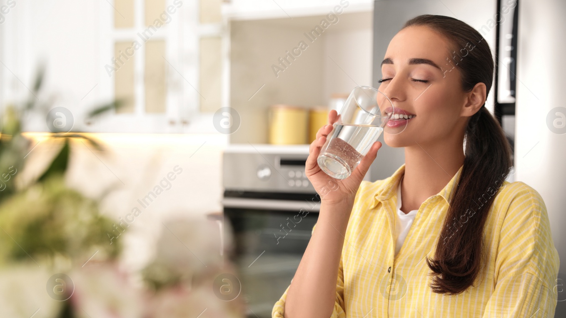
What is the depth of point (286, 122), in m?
2.51
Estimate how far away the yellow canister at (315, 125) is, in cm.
256.6
